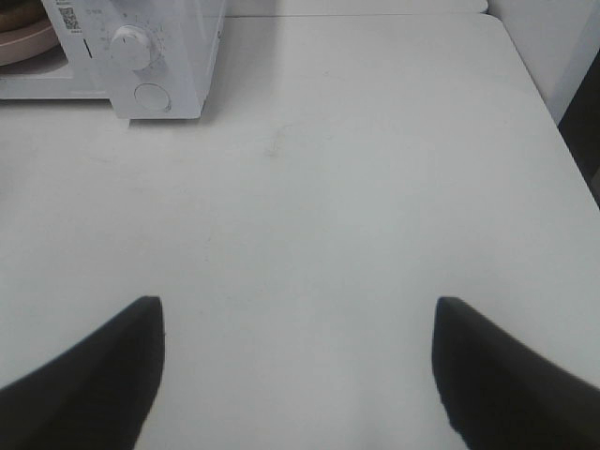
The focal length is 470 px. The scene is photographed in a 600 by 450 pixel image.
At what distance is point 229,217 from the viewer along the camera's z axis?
45.0 cm

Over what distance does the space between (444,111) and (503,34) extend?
20.2 centimetres

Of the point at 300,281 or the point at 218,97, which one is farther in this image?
the point at 218,97

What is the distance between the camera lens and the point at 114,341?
0.091 meters

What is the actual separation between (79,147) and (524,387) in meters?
0.525

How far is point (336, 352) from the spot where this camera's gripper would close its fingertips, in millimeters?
256

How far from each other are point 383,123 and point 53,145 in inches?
14.42

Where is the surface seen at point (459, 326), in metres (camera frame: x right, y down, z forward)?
(0.036, 0.027, 0.105)

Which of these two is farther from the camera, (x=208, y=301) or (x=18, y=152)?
(x=18, y=152)

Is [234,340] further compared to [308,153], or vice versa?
[308,153]

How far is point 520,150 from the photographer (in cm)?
50.1

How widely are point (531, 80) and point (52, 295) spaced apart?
1.893ft

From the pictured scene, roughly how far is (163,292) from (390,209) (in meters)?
0.221

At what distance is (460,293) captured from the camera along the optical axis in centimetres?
39.0

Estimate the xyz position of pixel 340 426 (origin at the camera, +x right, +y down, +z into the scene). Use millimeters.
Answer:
(29, 152, 328)

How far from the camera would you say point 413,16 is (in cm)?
68.6

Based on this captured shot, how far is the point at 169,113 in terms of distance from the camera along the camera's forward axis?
20.16 inches

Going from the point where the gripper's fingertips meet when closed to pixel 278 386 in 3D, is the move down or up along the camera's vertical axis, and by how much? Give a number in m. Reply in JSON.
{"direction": "down", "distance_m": 0.101}

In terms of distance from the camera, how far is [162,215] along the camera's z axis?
454 millimetres

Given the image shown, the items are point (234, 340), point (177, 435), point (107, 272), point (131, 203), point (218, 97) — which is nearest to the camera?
point (177, 435)

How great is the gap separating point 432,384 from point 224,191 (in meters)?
0.259

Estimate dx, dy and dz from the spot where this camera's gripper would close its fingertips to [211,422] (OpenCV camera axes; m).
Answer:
(-0.062, 0.121, 0.213)

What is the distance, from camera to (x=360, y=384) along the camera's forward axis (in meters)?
0.345

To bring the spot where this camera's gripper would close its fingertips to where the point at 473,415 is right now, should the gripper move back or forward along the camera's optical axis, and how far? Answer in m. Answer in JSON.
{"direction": "back", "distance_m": 0.022}

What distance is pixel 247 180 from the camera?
480 mm

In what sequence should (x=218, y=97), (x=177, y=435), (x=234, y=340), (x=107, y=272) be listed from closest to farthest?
(x=177, y=435) < (x=234, y=340) < (x=107, y=272) < (x=218, y=97)

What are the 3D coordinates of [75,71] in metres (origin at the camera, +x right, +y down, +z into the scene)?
(-0.225, -0.136, 0.475)
